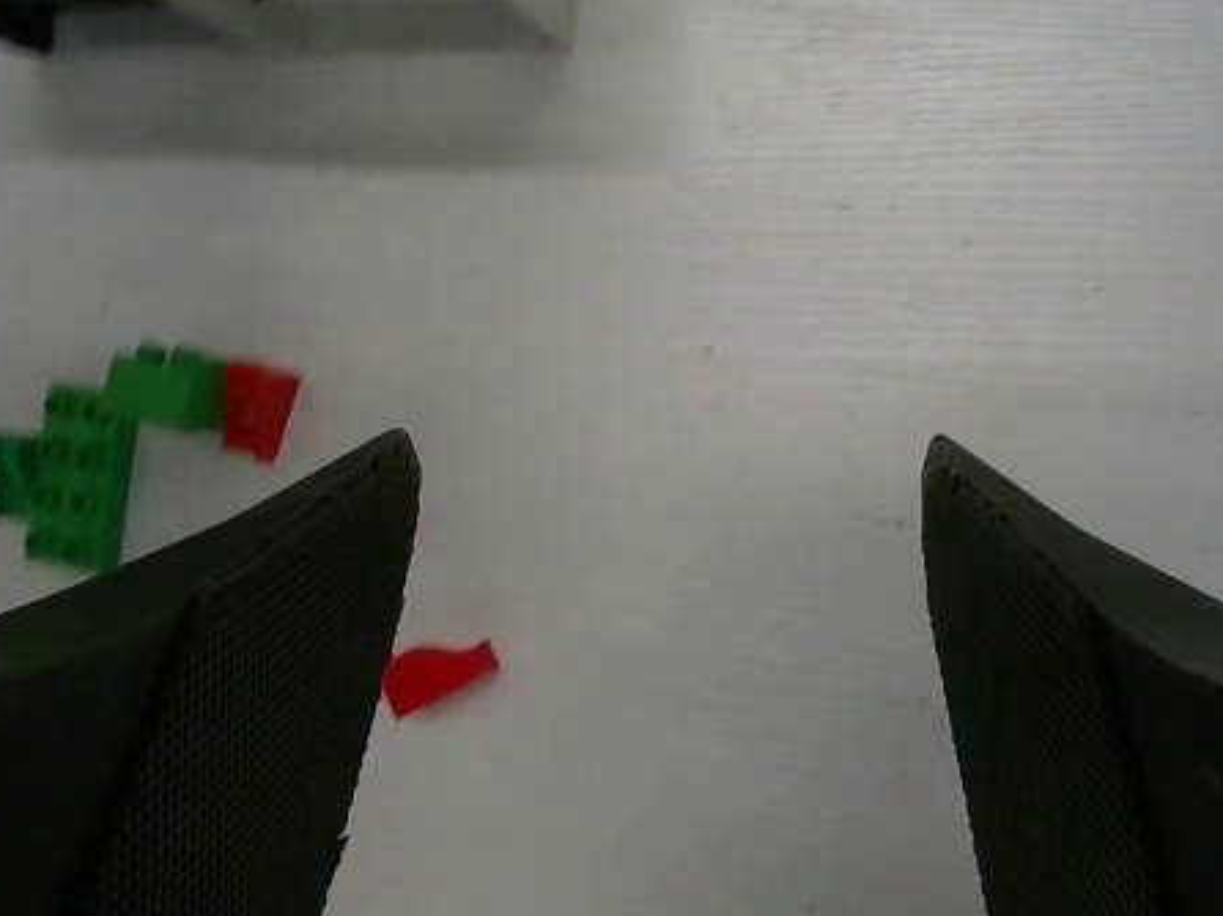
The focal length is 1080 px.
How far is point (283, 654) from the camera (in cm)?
10.3
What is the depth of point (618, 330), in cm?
33.7
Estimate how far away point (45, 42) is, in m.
0.39
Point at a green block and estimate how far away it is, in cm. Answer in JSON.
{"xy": [171, 390], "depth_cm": 33.9}
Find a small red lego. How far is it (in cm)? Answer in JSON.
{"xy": [256, 390], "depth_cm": 34.9}
